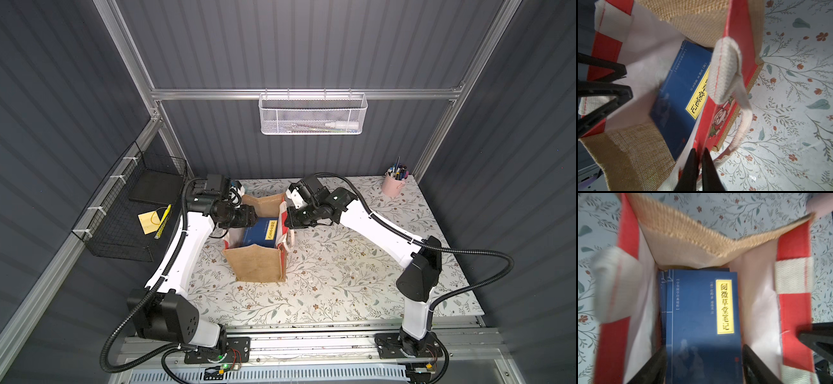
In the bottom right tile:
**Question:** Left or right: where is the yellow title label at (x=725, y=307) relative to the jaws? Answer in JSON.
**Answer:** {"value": "right"}

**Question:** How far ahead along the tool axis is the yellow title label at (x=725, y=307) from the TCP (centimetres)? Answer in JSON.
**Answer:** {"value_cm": 8.5}

